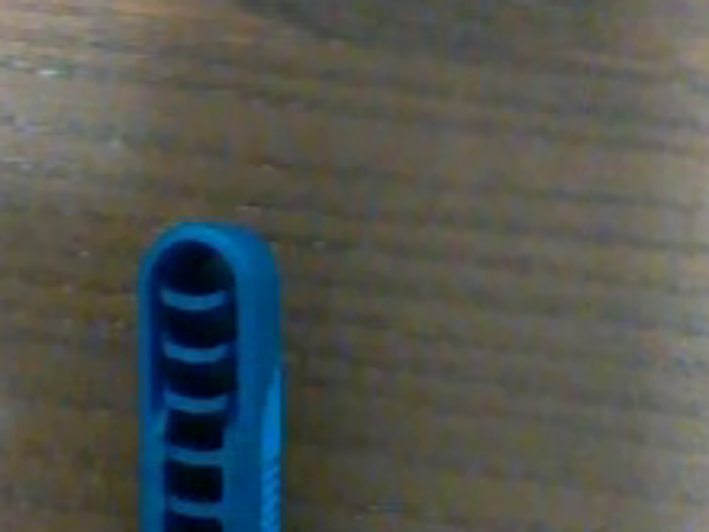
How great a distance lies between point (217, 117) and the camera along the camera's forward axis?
0.094m

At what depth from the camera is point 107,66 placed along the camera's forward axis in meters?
0.092

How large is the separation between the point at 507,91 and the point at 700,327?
0.028 m

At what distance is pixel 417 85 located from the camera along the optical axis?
97 mm

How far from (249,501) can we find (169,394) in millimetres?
11

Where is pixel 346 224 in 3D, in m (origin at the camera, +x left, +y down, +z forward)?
(0.001, -0.004, 0.096)

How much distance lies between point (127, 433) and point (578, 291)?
4.3 centimetres

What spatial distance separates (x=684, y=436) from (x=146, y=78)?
0.059 m

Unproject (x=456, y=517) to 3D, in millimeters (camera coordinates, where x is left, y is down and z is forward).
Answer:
(-9, 23, 99)

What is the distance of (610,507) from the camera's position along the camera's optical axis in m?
0.101

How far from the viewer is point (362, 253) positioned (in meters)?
0.097

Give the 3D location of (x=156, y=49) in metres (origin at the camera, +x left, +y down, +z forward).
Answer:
(0.018, -0.019, 0.093)

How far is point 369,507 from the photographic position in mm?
97

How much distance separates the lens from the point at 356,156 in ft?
0.316

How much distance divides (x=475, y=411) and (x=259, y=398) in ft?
0.079

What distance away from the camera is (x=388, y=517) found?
3.84 inches

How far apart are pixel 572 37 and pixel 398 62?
1.6 cm

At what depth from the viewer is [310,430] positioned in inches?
3.79
